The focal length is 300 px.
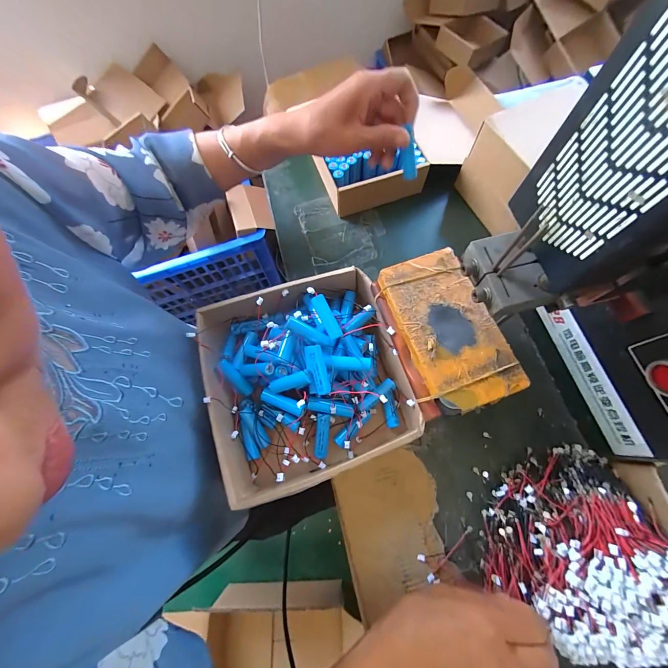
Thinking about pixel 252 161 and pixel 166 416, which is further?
pixel 252 161

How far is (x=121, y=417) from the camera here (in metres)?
0.21

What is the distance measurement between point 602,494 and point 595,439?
0.209 feet

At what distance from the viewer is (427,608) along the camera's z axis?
0.762ft

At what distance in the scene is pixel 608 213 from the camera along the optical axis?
0.13 m

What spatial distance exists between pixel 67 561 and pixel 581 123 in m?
0.35

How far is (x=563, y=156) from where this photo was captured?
14.6 cm

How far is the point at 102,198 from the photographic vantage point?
0.27 m

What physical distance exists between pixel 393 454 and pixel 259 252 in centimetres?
71.0

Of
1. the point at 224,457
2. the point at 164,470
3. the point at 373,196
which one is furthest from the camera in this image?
the point at 373,196

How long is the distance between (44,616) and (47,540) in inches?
1.47

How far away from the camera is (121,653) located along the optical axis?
19.7 centimetres

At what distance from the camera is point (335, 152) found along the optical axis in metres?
0.30

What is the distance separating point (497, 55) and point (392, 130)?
43.06 inches

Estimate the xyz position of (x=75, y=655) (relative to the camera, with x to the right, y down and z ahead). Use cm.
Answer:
(-14.7, 18.3, 17.1)

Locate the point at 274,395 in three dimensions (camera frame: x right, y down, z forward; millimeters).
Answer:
(-62, 65, 319)

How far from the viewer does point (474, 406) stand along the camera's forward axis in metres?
0.26

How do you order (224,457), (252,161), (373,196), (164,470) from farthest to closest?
1. (373,196)
2. (252,161)
3. (224,457)
4. (164,470)

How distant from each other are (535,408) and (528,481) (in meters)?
0.08

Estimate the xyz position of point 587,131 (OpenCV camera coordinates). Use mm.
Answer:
(111, -88, 131)

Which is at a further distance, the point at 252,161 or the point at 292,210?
the point at 292,210

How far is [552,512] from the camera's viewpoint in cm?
28.7

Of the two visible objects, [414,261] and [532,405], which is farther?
[532,405]
